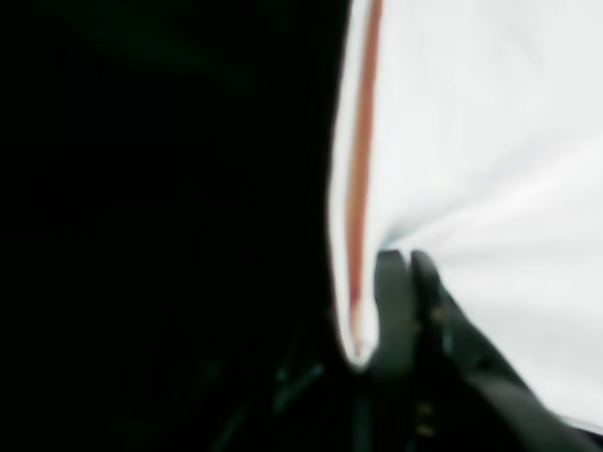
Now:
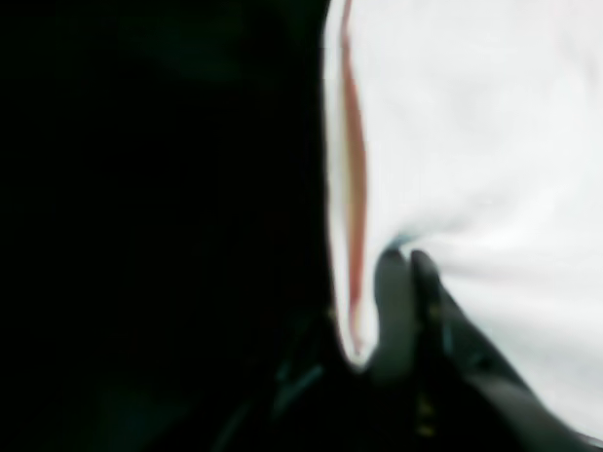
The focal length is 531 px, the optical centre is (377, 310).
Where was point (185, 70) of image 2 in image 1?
[154, 49]
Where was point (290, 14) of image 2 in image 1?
out of view
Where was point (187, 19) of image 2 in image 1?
out of view
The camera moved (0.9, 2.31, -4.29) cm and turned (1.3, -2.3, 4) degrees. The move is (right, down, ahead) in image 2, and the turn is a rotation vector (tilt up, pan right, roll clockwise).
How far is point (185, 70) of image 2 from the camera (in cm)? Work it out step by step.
Match in image 1: (154, 49)
Lens distortion: small
Without the rotation = (154, 49) rotated by (-1.3, 2.3, -4) degrees = (164, 83)
Parallax in x = 164 - 185 = -21 px
Pixels from centre = 164 - 377 = -213 px
Depth = (focal length * move right - pixels from centre * move ahead) / parallax = (531 * 0.9 - (-213) * (-4.29)) / (-21) = (477.9 - 913.77) / (-21) = -435.87 / (-21) = 20.8 cm
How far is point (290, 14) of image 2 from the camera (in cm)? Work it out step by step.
Match in image 1: out of view, so can't triangulate
Depth: about 21.3 cm
